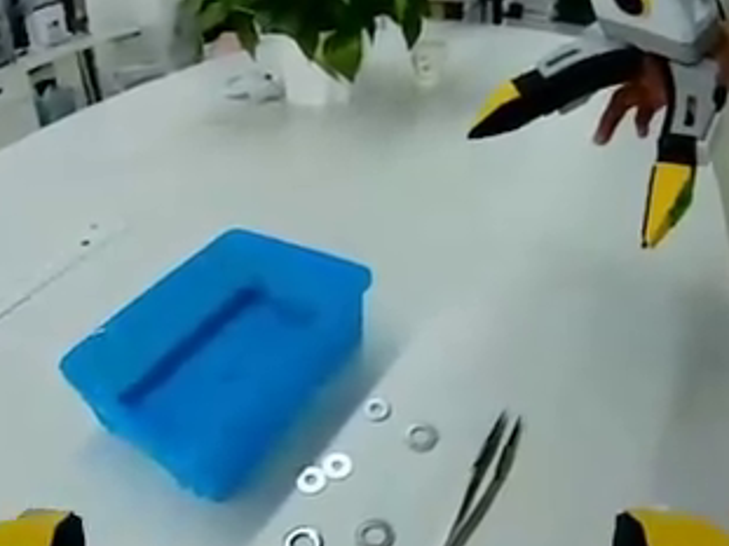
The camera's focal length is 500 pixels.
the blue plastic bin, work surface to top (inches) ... 2.0
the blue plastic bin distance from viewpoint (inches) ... 12.6
